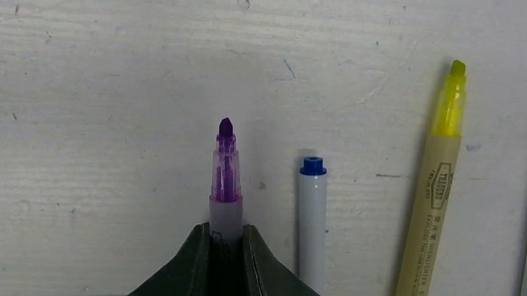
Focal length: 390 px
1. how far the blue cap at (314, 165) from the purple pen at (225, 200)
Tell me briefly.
approx 1.5 inches
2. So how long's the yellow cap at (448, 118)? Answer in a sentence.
My estimate is 1.0 inches.
